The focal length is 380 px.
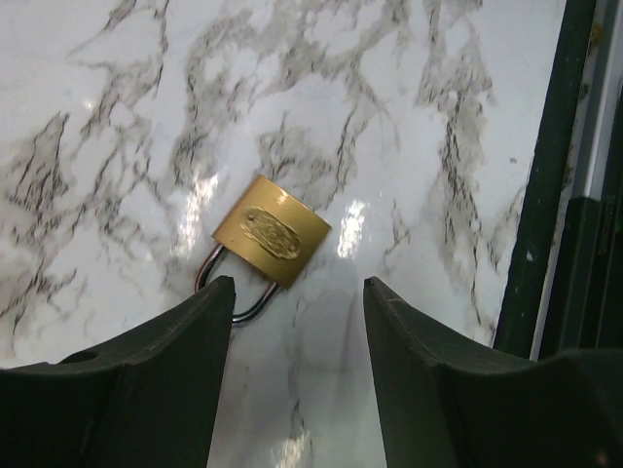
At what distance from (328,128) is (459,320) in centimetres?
10.7

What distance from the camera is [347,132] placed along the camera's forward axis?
0.175m

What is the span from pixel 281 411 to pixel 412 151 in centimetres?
12.9

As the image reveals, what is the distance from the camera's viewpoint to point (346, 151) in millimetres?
173

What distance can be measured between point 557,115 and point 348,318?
16.4 cm

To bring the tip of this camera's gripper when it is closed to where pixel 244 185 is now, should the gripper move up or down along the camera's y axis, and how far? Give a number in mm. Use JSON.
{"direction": "up", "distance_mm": 41}

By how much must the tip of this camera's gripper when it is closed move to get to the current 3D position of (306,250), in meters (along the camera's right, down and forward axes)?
(0.003, -0.014, 0.004)

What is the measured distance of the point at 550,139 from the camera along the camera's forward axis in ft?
0.674

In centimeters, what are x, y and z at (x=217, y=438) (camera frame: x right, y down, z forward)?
(-3.7, 7.7, 14.6)

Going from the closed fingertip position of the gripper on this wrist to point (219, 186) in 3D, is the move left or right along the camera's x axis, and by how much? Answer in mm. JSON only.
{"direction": "left", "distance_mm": 33}

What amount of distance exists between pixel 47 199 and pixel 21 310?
4.2 cm

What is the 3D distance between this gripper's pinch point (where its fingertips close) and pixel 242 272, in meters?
0.024

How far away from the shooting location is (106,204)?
148 mm

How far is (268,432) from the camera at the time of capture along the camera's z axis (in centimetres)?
15.0

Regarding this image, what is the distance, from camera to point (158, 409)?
79mm

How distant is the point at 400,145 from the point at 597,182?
116mm

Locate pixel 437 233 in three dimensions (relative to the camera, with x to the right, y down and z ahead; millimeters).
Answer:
(58, -2, 178)

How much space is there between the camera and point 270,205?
0.497ft

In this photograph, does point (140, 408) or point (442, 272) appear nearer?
point (140, 408)

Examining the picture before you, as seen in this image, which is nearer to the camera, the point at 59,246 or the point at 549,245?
the point at 59,246

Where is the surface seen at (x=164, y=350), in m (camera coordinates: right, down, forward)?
(-0.032, 0.024, 0.082)

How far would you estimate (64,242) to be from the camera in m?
0.143

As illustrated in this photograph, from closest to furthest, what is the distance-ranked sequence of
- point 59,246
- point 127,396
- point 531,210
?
point 127,396 < point 59,246 < point 531,210

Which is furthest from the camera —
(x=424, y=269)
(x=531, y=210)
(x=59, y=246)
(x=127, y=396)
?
(x=531, y=210)

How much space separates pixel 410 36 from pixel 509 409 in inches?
7.48

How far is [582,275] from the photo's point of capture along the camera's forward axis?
0.194 meters

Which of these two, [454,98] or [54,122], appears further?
[454,98]
